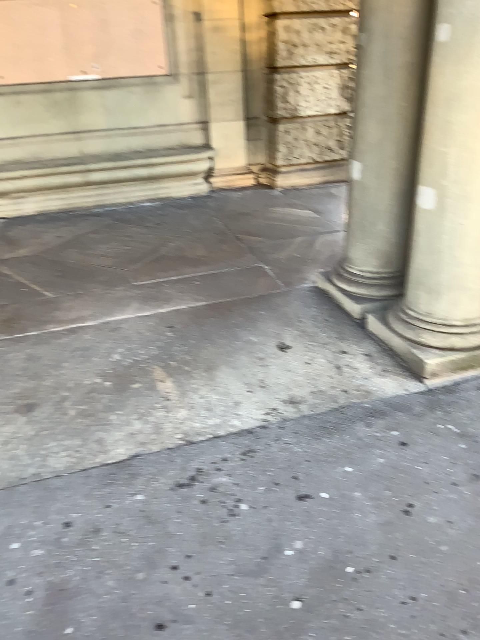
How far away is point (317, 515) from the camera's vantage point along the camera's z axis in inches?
75.5

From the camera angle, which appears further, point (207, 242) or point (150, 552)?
point (207, 242)

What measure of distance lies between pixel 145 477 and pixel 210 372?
0.78 m

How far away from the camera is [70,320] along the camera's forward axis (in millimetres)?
3371

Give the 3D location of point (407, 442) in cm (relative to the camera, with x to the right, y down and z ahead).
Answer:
(71, 55, 223)

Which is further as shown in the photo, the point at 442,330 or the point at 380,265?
the point at 380,265

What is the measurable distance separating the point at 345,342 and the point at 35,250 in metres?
2.98

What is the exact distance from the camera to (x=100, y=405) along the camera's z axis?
2.56 metres

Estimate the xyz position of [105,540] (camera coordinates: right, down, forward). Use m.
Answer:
(-0.47, 0.79, 1.85)

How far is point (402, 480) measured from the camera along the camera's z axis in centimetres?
205

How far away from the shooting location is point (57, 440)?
2.34m

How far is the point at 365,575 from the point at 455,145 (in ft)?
5.63

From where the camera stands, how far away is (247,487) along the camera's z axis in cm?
205

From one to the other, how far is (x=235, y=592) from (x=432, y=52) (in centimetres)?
227

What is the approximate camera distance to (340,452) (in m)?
2.20

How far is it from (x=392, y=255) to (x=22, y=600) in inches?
98.1

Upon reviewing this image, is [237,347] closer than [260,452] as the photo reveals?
No

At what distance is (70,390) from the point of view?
2.68 meters

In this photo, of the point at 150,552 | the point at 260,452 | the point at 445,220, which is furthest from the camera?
the point at 445,220

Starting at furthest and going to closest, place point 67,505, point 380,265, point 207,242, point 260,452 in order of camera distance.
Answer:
1. point 207,242
2. point 380,265
3. point 260,452
4. point 67,505

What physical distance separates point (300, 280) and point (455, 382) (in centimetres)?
146

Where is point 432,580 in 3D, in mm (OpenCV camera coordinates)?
(609, 840, 1668)

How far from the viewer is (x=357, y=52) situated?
9.29 ft
